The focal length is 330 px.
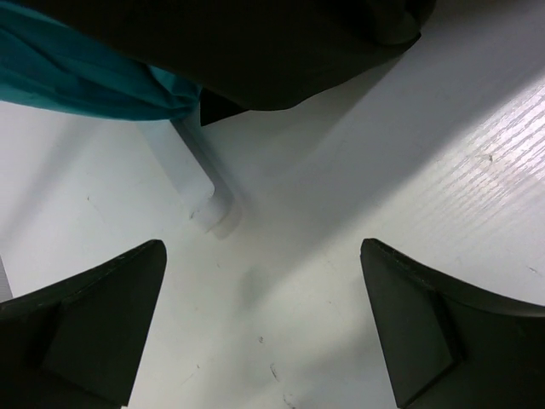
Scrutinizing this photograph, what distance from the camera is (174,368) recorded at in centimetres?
25.8

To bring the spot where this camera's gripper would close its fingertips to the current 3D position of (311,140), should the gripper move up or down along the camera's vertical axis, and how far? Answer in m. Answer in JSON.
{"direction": "up", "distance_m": 0.062}

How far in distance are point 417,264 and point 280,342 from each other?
13.4 centimetres

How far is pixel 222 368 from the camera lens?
0.773 ft

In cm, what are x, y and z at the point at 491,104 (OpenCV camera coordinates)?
(11.1, -5.3, 16.8)

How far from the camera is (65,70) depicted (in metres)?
0.19

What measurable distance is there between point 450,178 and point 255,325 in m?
0.15

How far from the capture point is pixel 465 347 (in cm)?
6.9

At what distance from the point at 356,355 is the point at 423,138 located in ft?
0.42

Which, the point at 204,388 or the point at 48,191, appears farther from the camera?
the point at 48,191

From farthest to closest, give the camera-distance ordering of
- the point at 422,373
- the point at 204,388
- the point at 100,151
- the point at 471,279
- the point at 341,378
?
the point at 100,151 → the point at 204,388 → the point at 341,378 → the point at 471,279 → the point at 422,373

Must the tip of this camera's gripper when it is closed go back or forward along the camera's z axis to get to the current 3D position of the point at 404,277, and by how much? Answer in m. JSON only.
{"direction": "back", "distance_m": 0.049}

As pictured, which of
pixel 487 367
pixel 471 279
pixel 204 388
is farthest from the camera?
pixel 204 388

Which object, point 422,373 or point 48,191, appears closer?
point 422,373

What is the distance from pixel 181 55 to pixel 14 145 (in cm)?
46.5

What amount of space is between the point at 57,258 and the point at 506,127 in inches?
16.16

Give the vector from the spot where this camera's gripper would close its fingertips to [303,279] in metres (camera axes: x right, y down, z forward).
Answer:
(0.024, 0.028, 0.062)

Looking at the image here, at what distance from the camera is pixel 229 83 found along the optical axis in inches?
4.73

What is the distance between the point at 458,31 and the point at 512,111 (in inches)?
2.13

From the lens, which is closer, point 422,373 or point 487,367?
point 487,367

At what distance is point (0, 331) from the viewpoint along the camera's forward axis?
0.06 metres

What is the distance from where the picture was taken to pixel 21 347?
0.07 meters

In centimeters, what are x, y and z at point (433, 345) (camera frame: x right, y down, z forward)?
(4.0, 3.5, 8.3)

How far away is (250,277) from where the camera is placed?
0.23 metres

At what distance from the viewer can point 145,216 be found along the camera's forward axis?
0.29 metres

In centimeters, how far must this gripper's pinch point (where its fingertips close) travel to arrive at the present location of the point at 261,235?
8.2

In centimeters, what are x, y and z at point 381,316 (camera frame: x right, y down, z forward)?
(4.0, 4.0, 12.3)
